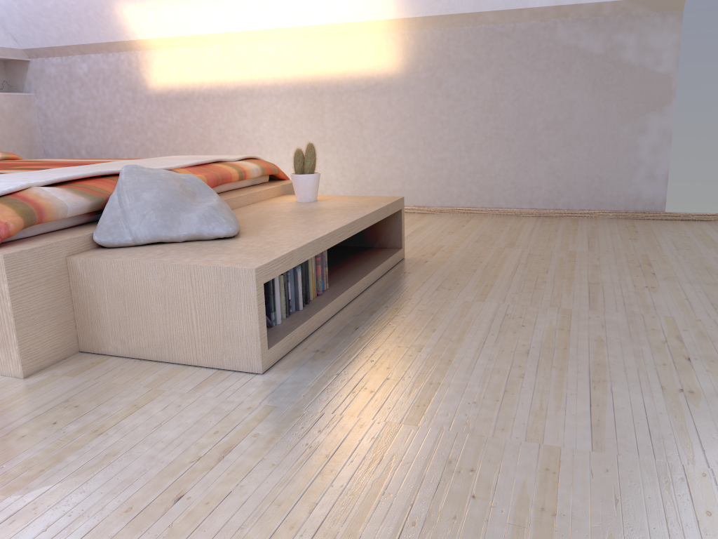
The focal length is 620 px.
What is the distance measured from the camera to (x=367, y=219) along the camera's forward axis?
2.52 metres

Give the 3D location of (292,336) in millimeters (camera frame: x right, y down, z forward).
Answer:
(-204, 206, 1911)

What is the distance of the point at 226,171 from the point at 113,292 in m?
1.17

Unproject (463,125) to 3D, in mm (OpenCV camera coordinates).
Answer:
(711, -977, 4217)

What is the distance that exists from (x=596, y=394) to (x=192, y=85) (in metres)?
4.16

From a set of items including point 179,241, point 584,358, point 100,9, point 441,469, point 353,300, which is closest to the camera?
point 441,469

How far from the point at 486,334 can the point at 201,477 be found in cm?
107

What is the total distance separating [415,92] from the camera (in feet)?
14.0

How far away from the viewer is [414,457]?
51.1 inches

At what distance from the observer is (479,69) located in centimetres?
410

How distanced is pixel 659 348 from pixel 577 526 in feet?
3.14

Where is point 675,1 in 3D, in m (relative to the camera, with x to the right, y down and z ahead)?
(1.84, -1.55, 3.61)

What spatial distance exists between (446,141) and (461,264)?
5.28 ft

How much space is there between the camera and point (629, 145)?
3.90 meters

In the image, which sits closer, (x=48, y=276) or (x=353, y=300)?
(x=48, y=276)

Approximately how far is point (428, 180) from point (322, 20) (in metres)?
1.31

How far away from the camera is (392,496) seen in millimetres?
1166

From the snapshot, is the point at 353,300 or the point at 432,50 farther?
the point at 432,50

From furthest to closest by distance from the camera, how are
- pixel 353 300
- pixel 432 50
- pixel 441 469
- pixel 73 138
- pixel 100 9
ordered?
pixel 73 138 > pixel 100 9 > pixel 432 50 > pixel 353 300 > pixel 441 469

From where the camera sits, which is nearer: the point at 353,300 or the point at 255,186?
the point at 353,300

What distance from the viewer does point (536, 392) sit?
1581 millimetres

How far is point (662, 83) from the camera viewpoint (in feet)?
12.4

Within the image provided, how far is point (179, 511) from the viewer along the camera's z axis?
3.73ft
